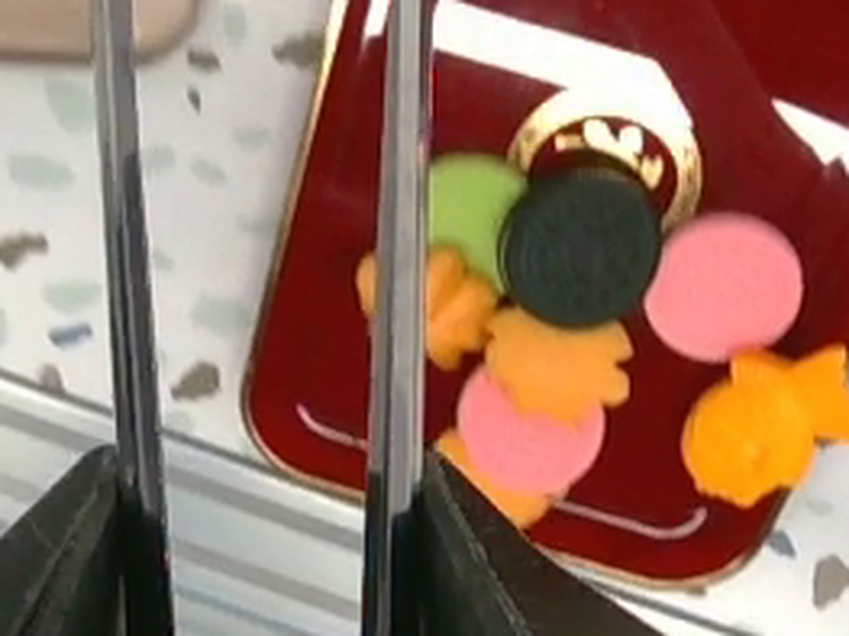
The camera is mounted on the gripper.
Does the black cookie at (585, 227) measure more than 9 cm in width?
(1) Yes (2) No
Answer:
(2)
Please say which way the black cookie at (585, 227) must be moved horizontally for it to be centred in this photo.
(1) left (2) right
Answer:
(1)
